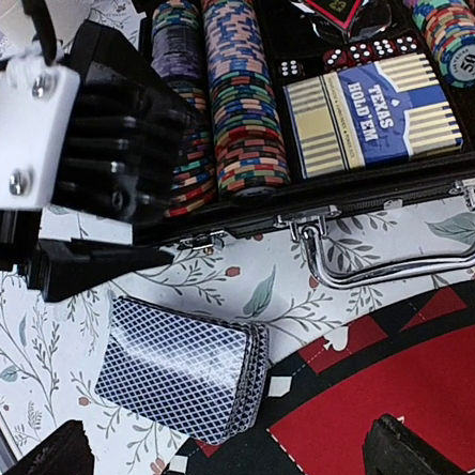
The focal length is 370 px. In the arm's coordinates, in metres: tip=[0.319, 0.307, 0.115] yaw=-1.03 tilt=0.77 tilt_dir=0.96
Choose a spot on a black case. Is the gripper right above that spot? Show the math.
Black case: at (334, 198)
Where the gripper would land: (296, 393)
Error right in the image: about 0.030 m
Error up in the image: about 0.096 m
Image right, in the arm's axes = (cos(yaw), sin(yaw)) = (cos(-1.03), sin(-1.03)) = (0.515, -0.857)
Image up, in the arm's axes = (-sin(yaw), cos(yaw)) = (0.857, 0.515)
Move = error right * image right + error up * image up = 0.030 * (0.515, -0.857) + 0.096 * (0.857, 0.515) = (0.098, 0.024) m
New position = tip + move = (0.319, 0.307) + (0.098, 0.024) = (0.417, 0.331) m
Length of the move = sqrt(0.098^2 + 0.024^2) = 0.101 m
Lined up (within 0.02 m)? 0.101 >= 0.02, so no
